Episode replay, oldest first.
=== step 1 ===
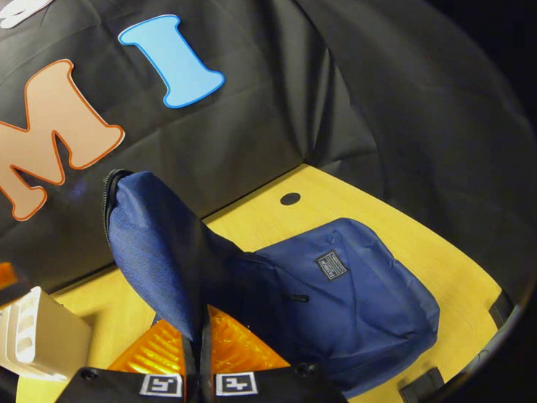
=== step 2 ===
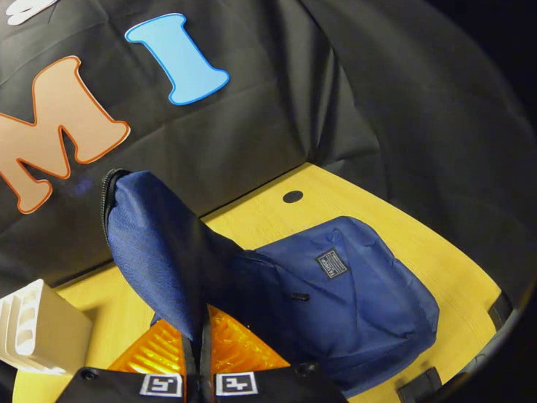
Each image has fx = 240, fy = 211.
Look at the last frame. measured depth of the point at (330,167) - 67 cm
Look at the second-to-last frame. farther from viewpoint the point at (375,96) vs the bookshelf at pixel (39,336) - the point at (375,96)
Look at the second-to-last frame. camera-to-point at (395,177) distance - 65 cm
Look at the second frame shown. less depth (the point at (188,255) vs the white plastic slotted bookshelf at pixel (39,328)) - the point at (188,255)
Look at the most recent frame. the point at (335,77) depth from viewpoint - 60 cm
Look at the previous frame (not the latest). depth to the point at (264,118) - 55 cm
